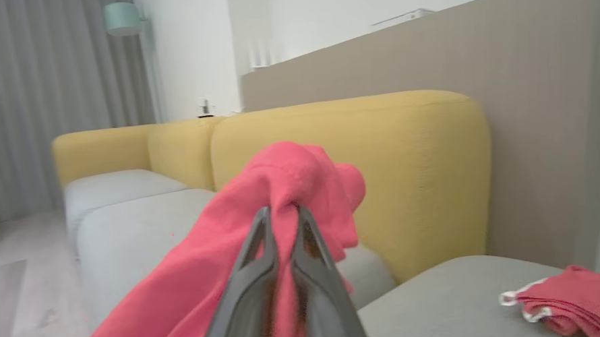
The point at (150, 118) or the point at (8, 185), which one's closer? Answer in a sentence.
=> The nearer one is the point at (8, 185).
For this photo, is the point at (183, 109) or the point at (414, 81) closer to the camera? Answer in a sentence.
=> The point at (414, 81) is closest.
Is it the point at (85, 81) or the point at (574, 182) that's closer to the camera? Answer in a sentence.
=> I'd say the point at (574, 182).
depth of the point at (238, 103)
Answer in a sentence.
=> I'd say 1.87 m.
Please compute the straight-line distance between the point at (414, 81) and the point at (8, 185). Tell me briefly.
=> roughly 3.31 m
